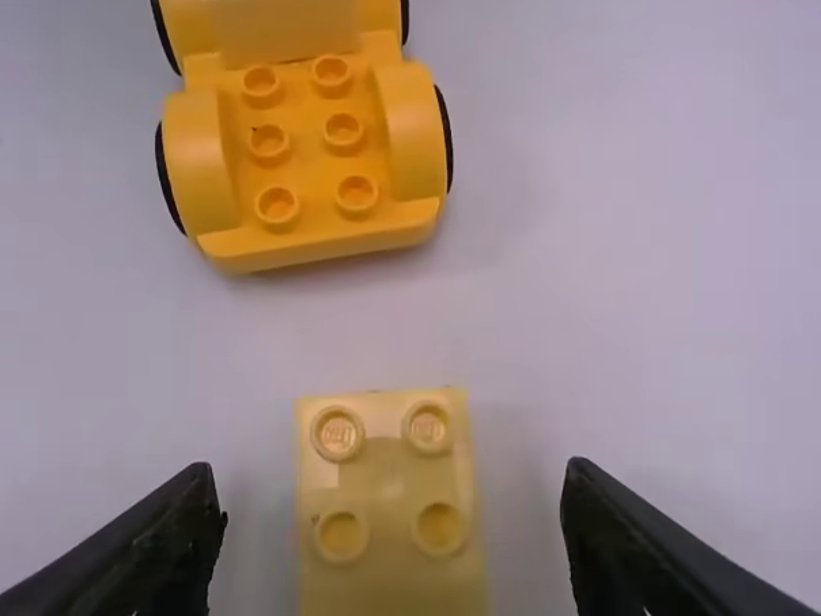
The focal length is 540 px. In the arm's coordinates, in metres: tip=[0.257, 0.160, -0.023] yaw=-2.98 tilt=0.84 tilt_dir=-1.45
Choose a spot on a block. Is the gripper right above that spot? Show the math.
Block: pixel (388, 503)
Going straight down, the gripper lands at: (391, 491)
Offset right in the image ≈ -0.001 m
Offset up in the image ≈ -0.002 m
Image right, in the arm's axes = (cos(yaw), sin(yaw)) = (cos(-2.98), sin(-2.98)) = (-0.987, -0.161)
Image up, in the arm's axes = (-sin(yaw), cos(yaw)) = (0.161, -0.987)
Move = offset right * image right + offset up * image up = -0.001 * (-0.987, -0.161) + (-0.002) * (0.161, -0.987) = (0.001, 0.002) m
Target = tip + move = (0.257, 0.160) + (0.001, 0.002) = (0.258, 0.162) m
Length of the move = sqrt(0.001^2 + 0.002^2) = 0.002 m
Lined up (within 0.02 m)? 0.002 < 0.02, so yes
